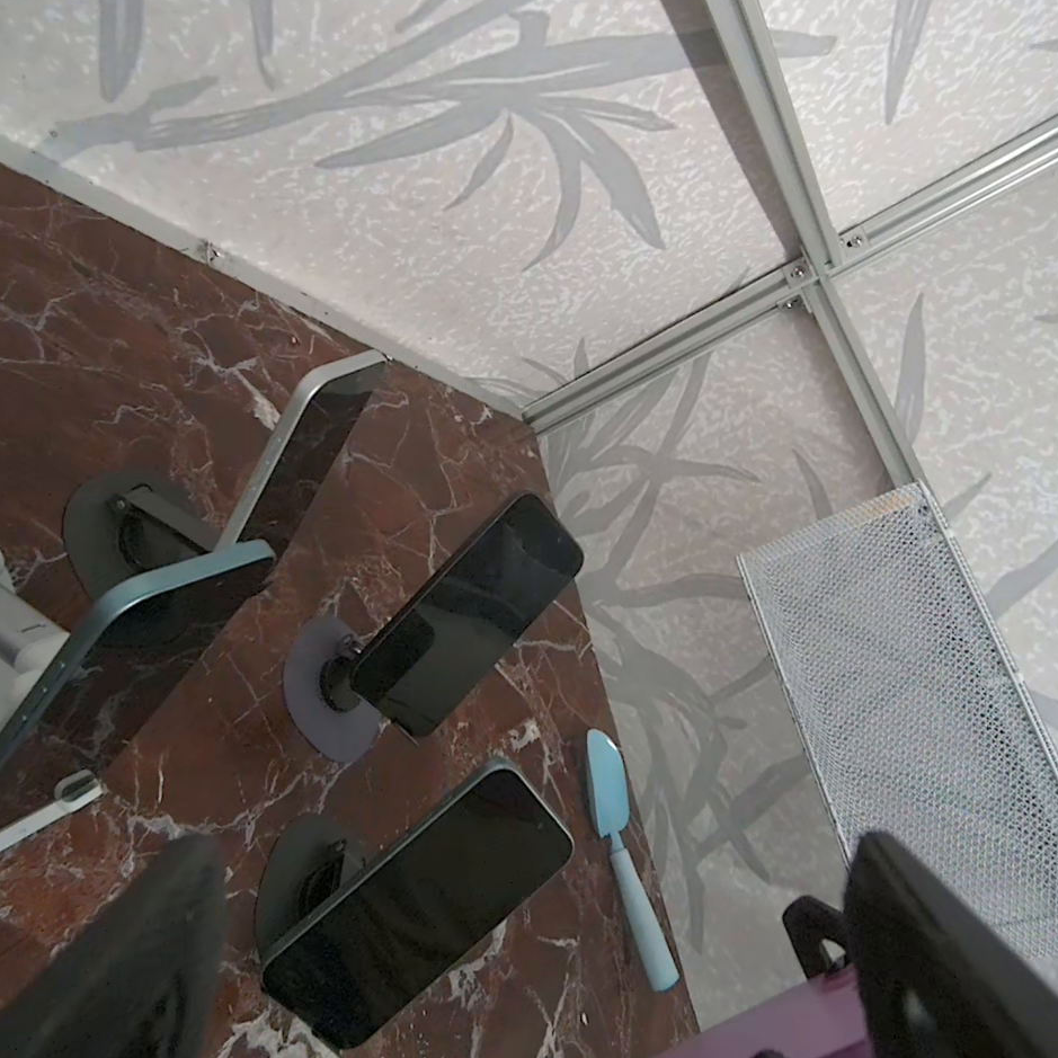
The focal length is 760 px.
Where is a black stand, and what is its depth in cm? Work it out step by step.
Location: (318, 856)
Edge pixels: (255, 914), (348, 830)
Apparent size = sqrt((348 - 255)^2 + (914 - 830)^2) = 125 px
Actual size: about 6.4 cm
Depth = focal length * actual size / apparent size = 760 * 6.4 / 125 = 38.9 cm
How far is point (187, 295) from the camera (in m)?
0.509
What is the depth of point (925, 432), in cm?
77.2
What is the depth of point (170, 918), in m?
0.082
